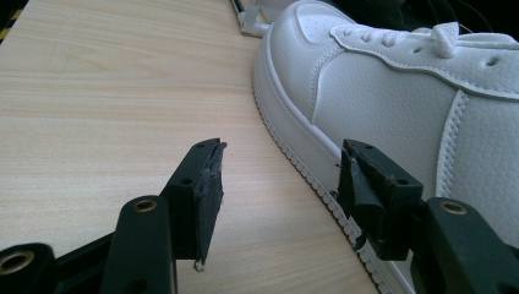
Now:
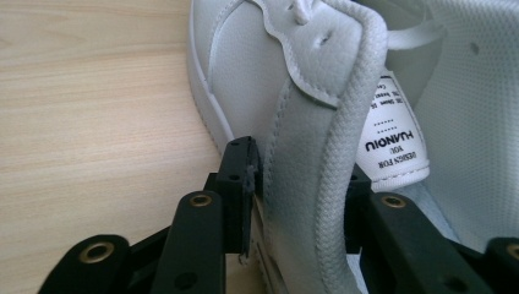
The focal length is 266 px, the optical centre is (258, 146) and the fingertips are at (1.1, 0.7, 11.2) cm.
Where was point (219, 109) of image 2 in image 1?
[325, 136]
